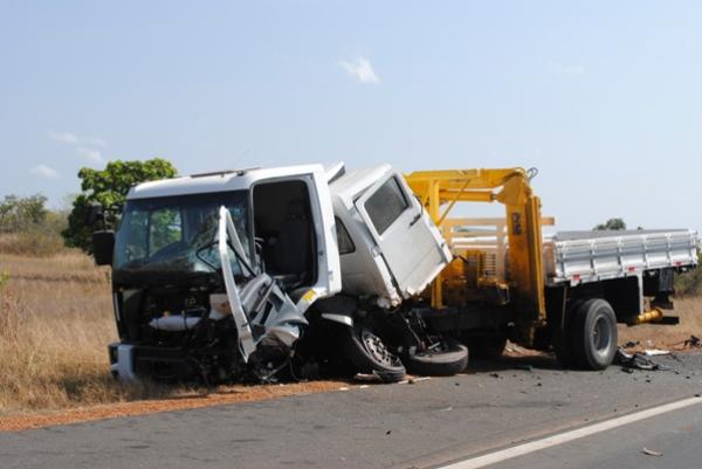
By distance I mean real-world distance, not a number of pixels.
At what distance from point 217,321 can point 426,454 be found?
309 cm

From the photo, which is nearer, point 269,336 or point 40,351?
point 269,336

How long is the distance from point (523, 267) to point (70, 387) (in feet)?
20.6

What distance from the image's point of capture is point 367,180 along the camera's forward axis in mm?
11711

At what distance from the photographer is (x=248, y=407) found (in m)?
9.30

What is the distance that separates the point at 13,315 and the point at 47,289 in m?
8.45

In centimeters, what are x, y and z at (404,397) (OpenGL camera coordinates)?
(58, -176, -1031)

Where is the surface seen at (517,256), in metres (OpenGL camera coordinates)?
(2.33, -0.31, -13.33)

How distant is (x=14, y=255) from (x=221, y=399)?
30.2m

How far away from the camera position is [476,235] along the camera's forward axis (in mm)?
14102

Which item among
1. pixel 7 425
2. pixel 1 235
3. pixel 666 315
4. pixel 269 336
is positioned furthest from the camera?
pixel 1 235

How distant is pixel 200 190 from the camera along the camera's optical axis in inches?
416

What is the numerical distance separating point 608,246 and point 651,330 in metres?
8.12

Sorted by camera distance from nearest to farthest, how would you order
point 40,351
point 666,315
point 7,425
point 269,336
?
point 7,425 < point 269,336 < point 40,351 < point 666,315

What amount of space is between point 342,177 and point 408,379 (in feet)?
8.81

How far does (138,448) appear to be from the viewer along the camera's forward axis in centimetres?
737

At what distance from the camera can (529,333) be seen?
45.4ft

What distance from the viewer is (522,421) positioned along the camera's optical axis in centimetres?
922

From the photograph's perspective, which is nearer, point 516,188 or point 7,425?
point 7,425

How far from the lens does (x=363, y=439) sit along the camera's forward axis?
8.12 meters

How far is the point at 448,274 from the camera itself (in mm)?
13516

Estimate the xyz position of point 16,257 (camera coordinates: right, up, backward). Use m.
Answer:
(-12.70, -0.89, -36.22)

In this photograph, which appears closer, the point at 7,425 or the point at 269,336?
the point at 7,425
